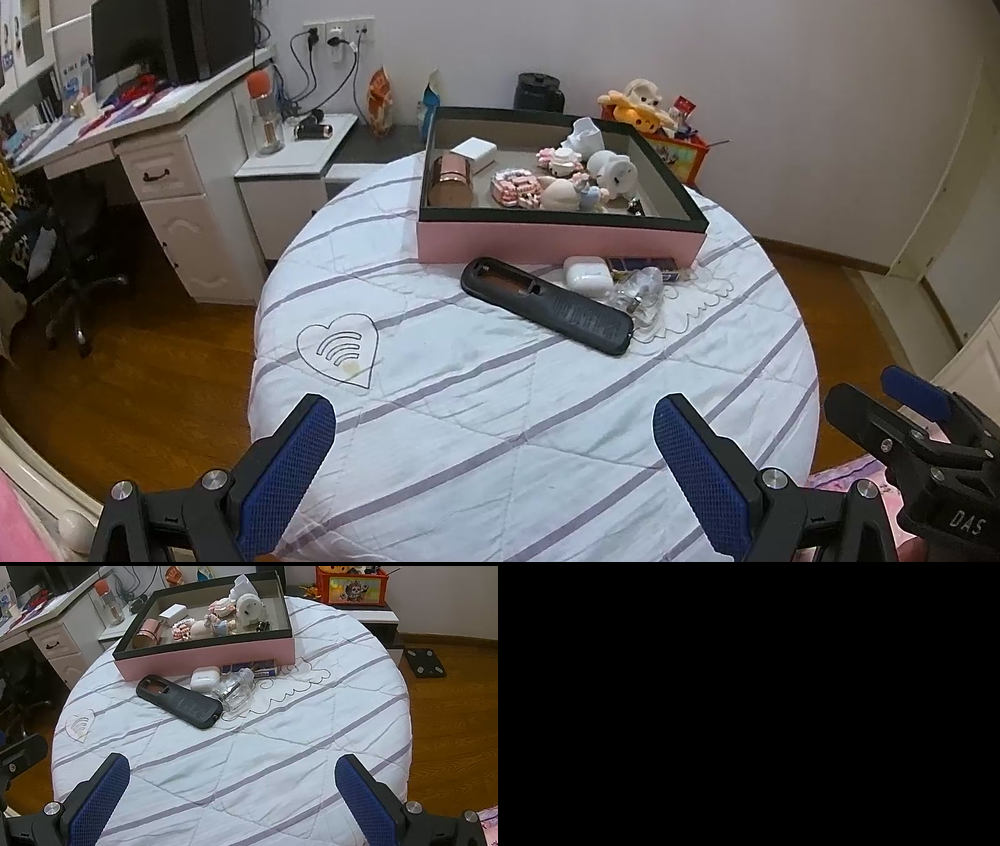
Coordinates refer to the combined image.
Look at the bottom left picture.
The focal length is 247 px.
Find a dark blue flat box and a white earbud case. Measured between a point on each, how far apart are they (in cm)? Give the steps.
Dark blue flat box: pixel (249, 668), depth ~ 34.4 cm
White earbud case: pixel (203, 678), depth ~ 34.1 cm
Gap across the image ~ 6.4 cm
Depth gap = 34.4 - 34.1 = 0.3 cm
Distance = sqrt(gap across the image**2 + depth gap**2) = sqrt(6.4**2 + 0.3**2) = 6.4 cm
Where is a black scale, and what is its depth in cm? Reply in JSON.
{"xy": [424, 663], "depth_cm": 116.4}
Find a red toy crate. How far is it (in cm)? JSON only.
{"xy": [353, 588], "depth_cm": 94.3}
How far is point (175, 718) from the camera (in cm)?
32.4
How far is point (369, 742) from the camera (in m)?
0.239
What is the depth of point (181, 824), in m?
0.219
